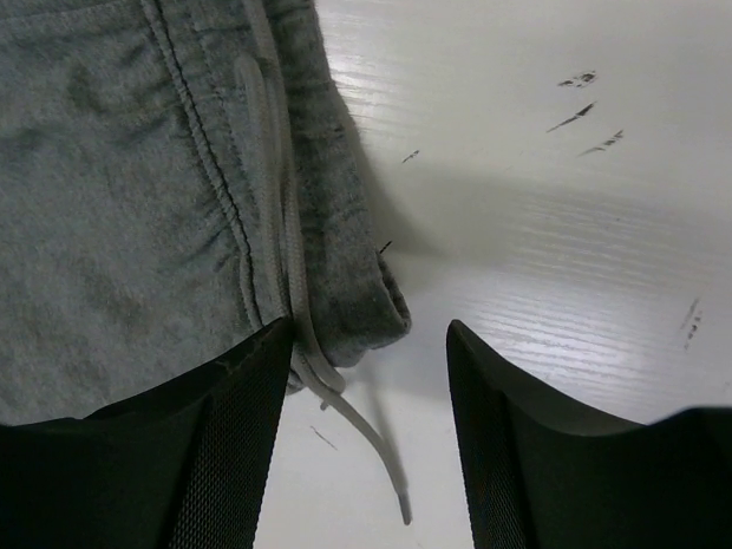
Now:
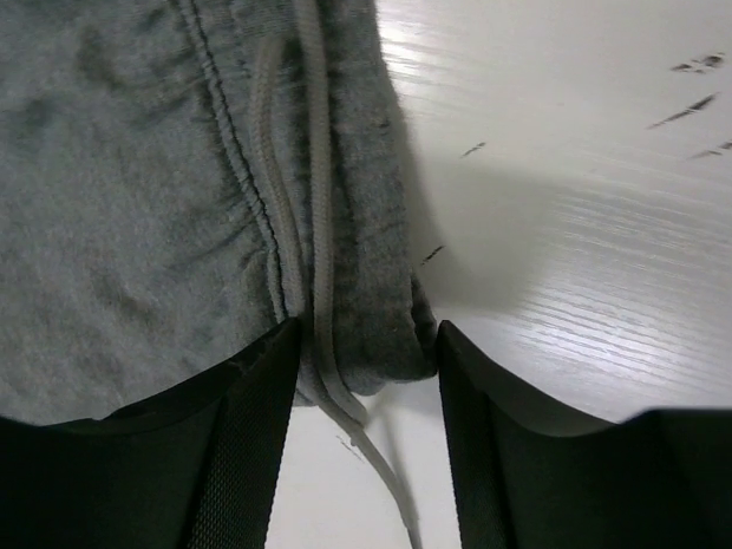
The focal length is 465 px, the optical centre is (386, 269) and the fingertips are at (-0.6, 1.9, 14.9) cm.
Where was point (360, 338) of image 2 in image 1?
[339, 316]
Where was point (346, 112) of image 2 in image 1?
[305, 121]
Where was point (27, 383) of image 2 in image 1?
[18, 394]
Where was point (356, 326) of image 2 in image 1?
[332, 306]
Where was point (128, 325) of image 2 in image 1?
[110, 327]
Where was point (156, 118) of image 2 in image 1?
[138, 138]
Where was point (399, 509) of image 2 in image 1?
[388, 472]
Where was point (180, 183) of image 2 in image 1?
[161, 192]
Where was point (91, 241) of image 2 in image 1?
[85, 251]
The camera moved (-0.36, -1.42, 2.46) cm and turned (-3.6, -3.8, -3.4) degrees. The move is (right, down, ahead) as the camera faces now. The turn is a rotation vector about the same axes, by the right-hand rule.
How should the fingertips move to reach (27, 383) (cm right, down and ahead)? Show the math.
Match in image 1: (18, 394)
Lens distortion: small
Without the rotation = (18, 394) rotated by (3.6, 3.8, 3.4) degrees = (65, 338)
Disparity in y = 338 - 383 = -45 px
Pixels from centre = 338 - 269 = 69 px
Depth = (focal length * move down - pixels from centre * move ahead) / disparity = (465 * (-1.42) - 69 * 2.46) / (-45) = (-660.3 - 169.74) / (-45) = -830.04 / (-45) = 18.4 cm
Right of the camera ≈ -14.4 cm
Down from the camera ≈ 4.6 cm
From the fingertips = (right, down, depth) - fingertips = (-14.4, 4.6, 18.4) - (-0.6, 1.9, 14.9) = (-13.8, 2.7, 3.5) cm
Between the fingers? no
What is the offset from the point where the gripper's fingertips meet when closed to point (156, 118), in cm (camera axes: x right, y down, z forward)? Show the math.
Match in image 1: (138, 138)
Lens distortion: small
Without the rotation = (138, 138) rotated by (3.6, 3.8, 3.4) degrees = (181, 97)
Disparity in x = 181 - 156 = 25 px
Pixels from centre = 181 - 386 = -205 px
Depth = (focal length * move right - pixels from centre * move ahead) / disparity = (465 * (-0.36) - (-205) * 2.46) / 25 = (-167.4 - (-504.3)) / 25 = 336.9 / 25 = 13.5 cm
Right of the camera = (x - centre x) * depth / focal length = (156 - 386) * 13.5 / 465 = -6.7 cm
Down from the camera = (y - centre y) * depth / focal length = (118 - 269) * 13.5 / 465 = -4.4 cm
From the fingertips = (right, down, depth) - fingertips = (-6.7, -4.4, 13.5) - (-0.6, 1.9, 14.9) = (-6.1, -6.3, -1.4) cm
Between the fingers? no
